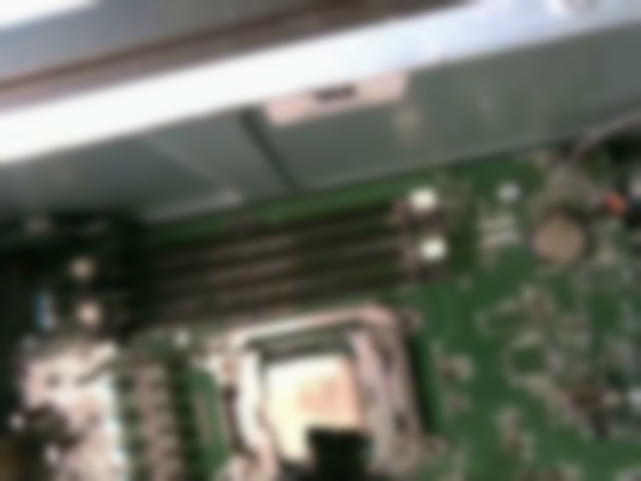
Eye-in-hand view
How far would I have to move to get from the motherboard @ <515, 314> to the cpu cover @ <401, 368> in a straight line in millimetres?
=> Roughly 54 mm in a straight line.
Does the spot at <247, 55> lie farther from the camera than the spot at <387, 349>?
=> No.
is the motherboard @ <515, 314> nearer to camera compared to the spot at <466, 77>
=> No.
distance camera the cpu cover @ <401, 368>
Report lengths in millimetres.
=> It's about 202 mm away.
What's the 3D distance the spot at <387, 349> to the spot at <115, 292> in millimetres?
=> roughly 125 mm
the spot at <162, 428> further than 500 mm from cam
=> No.
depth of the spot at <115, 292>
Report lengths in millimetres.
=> About 211 mm from the camera.
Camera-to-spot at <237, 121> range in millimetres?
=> Roughly 103 mm.
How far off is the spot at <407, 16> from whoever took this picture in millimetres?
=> The spot at <407, 16> sits about 63 mm away.
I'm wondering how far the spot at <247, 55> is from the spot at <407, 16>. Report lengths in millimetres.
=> About 22 mm, straight-line.
